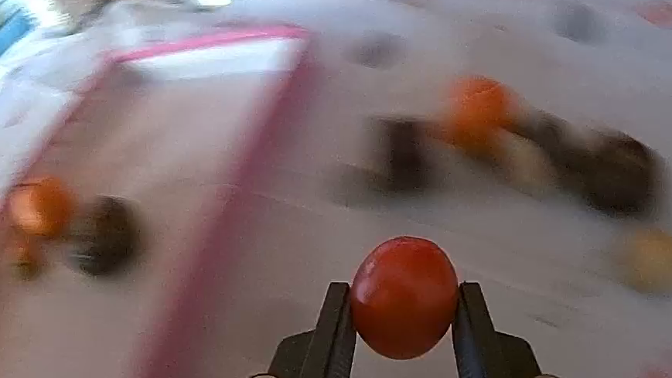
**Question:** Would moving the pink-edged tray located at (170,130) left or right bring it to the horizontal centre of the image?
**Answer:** right

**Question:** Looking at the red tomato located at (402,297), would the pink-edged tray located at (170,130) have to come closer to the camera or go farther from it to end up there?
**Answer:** closer

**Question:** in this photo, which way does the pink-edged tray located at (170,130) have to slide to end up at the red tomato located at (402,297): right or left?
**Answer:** right

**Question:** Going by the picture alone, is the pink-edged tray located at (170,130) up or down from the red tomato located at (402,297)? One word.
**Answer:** up

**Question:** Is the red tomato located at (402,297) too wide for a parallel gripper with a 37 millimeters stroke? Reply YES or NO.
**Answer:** NO

